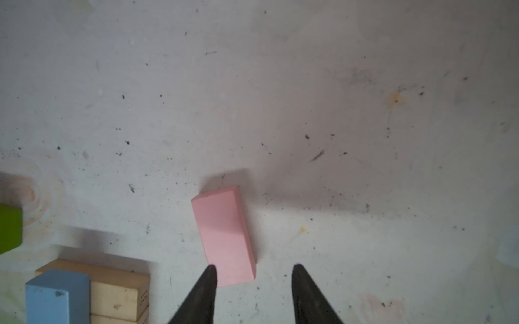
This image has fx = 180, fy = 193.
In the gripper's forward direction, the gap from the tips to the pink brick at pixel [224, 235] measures 2.7 centimeters.
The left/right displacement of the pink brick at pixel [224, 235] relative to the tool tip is 1.8 centimeters left.
